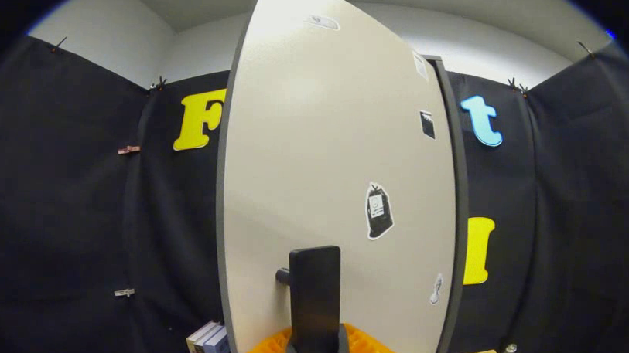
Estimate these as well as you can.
| range to the spot at (x=189, y=45) | 118.8 centimetres |
| Distance (the spot at (x=189, y=45), the spot at (x=494, y=201)) | 186.6 centimetres |
| the spot at (x=494, y=201) depth from viewpoint | 93.3 centimetres |
| the spot at (x=206, y=256) vs the spot at (x=201, y=352) nearer | the spot at (x=201, y=352) |
